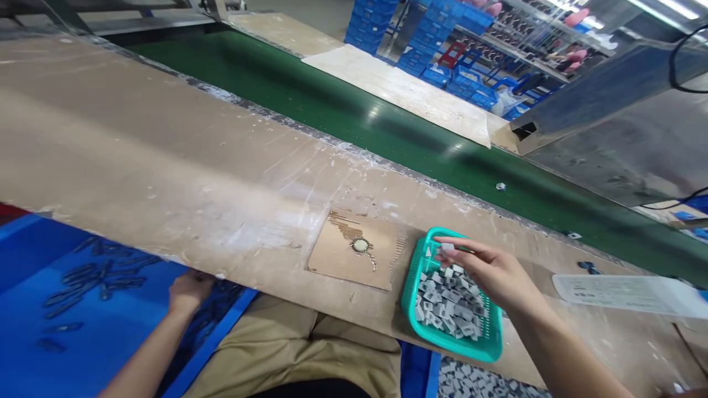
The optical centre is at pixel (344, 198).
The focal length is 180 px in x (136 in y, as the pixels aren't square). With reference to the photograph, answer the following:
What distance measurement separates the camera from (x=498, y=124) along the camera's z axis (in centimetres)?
90.3

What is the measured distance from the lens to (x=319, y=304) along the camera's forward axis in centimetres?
25.6

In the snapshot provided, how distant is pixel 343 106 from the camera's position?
538mm

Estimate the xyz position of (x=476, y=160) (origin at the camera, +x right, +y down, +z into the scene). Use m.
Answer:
(0.454, -0.174, 0.603)

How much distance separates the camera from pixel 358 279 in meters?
0.29

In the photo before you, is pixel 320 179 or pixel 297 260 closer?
pixel 297 260

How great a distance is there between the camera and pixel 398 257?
1.056 ft

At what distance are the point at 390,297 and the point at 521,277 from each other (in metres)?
0.18

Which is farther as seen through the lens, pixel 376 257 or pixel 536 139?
pixel 536 139

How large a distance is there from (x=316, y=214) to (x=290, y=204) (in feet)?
0.17

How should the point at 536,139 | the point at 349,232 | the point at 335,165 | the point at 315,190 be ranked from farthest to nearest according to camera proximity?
the point at 536,139 → the point at 335,165 → the point at 315,190 → the point at 349,232

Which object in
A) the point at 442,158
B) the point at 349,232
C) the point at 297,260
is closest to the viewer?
the point at 297,260

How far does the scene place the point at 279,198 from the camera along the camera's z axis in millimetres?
328

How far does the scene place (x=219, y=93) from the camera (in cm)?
41.6

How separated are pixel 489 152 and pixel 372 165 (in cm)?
54.3

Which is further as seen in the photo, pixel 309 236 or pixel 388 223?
pixel 388 223

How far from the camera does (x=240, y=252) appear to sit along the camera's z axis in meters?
0.27

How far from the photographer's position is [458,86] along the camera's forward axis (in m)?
2.44

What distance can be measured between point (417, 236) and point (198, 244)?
0.38 metres

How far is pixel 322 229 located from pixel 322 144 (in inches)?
10.75

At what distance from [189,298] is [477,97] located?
378.0 cm

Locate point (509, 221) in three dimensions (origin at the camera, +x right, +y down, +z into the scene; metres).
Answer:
(0.447, 0.083, 0.476)

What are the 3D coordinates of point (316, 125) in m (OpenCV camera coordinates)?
(-0.072, -0.255, 0.458)
